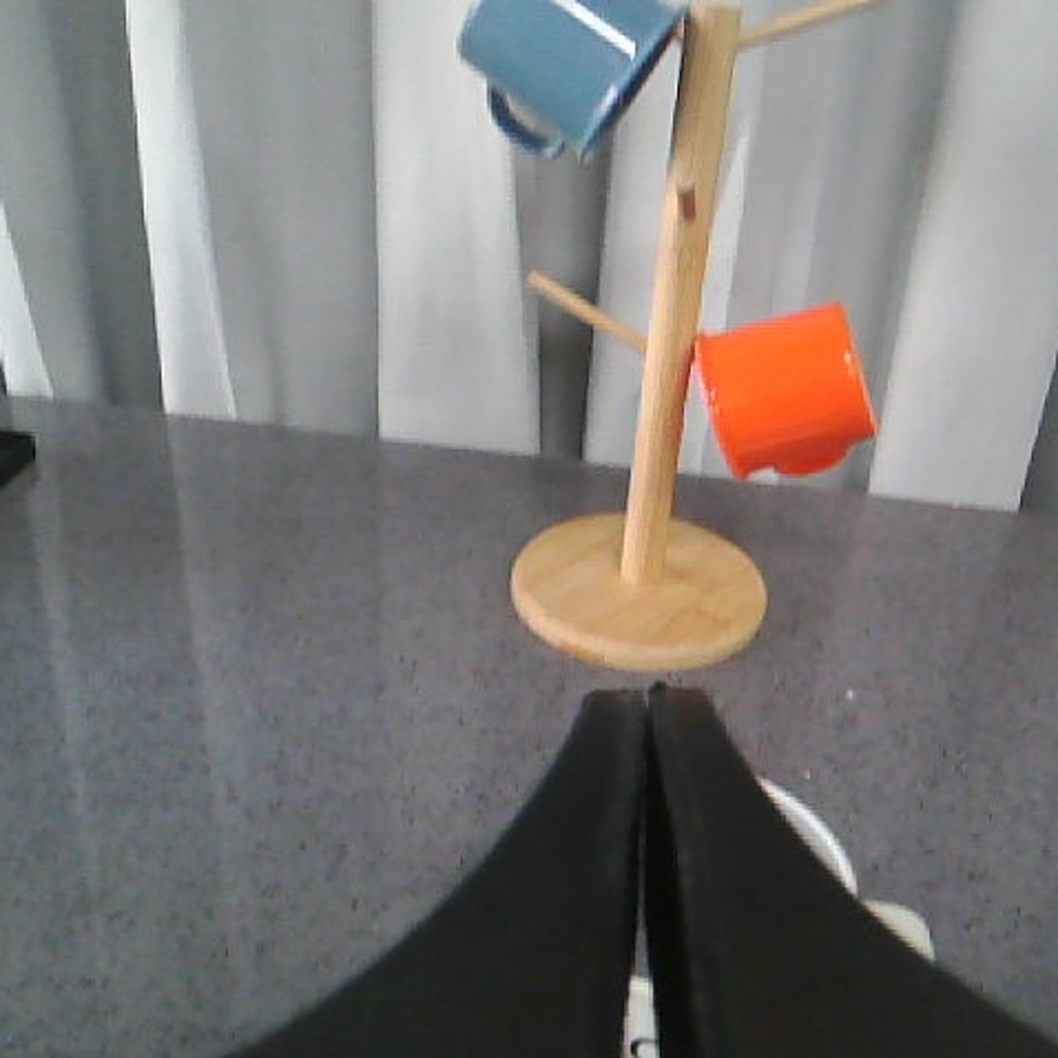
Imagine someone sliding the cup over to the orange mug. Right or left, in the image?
Right.
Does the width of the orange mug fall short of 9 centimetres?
Yes.
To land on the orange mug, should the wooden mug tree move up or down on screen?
Up.
